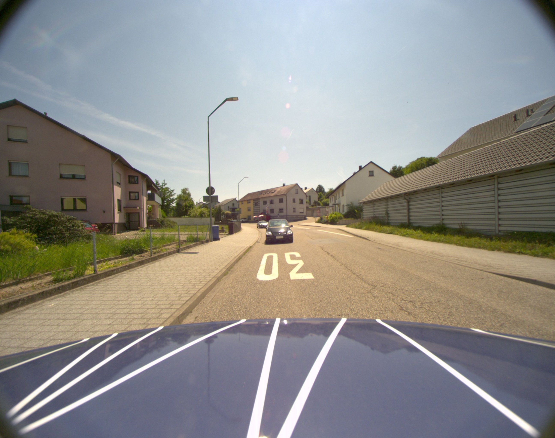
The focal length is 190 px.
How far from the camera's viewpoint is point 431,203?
11.5 meters

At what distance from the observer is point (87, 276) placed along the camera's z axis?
16.0 ft

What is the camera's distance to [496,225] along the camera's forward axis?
26.5 feet

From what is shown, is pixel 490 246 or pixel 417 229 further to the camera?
pixel 417 229

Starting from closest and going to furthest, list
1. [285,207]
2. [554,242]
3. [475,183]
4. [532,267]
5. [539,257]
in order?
[532,267] < [539,257] < [554,242] < [475,183] < [285,207]

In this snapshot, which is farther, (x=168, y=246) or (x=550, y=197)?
(x=168, y=246)

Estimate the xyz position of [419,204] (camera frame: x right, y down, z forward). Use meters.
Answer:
(9.09, -1.09, 12.58)

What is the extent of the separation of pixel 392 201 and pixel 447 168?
4039 millimetres

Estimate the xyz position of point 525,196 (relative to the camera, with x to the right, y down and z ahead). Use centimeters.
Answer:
(903, -92, 711)

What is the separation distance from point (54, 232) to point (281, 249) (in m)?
9.46

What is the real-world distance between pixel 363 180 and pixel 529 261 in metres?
27.3

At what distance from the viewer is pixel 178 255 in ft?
28.1

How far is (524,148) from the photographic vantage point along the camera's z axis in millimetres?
8213

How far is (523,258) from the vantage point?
6100 millimetres

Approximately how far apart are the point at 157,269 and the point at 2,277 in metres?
3.07

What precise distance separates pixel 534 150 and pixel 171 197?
193 ft

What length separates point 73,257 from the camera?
591 cm

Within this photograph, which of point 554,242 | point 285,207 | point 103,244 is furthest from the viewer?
point 285,207

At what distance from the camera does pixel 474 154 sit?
453 inches

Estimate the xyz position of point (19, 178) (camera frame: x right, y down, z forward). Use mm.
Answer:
(-21297, -3470, 16001)

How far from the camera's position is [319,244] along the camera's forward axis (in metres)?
11.5

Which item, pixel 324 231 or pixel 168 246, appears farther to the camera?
pixel 324 231

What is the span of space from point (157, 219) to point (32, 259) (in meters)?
28.7
